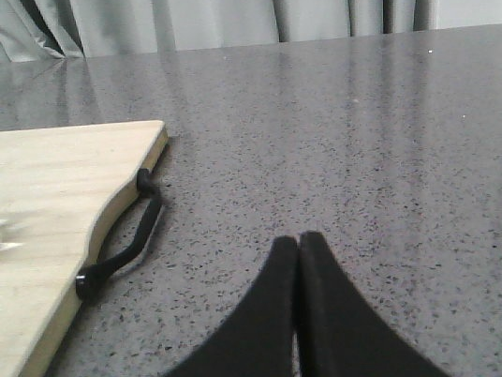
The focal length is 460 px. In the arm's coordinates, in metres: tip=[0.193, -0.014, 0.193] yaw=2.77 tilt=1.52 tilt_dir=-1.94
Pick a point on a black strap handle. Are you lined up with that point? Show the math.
Black strap handle: at (145, 230)
Going straight down, the gripper lands: below the picture
Offset right in the picture ≈ -0.094 m
Offset up in the picture ≈ 0.123 m
Picture right, in the arm's axes = (cos(yaw), sin(yaw)) = (cos(2.77), sin(2.77)) = (-0.932, 0.363)
Picture up, in the arm's axes = (-sin(yaw), cos(yaw)) = (-0.363, -0.932)
Move = offset right * picture right + offset up * picture up = -0.094 * (-0.932, 0.363) + 0.123 * (-0.363, -0.932) = (0.043, -0.149) m
Goal = tip + move = (0.193, -0.014) + (0.043, -0.149) = (0.236, -0.163) m
Length of the move = sqrt(0.043^2 + (-0.149)^2) = 0.155 m
Lined up (within 0.02 m)? 0.155 >= 0.02, so no
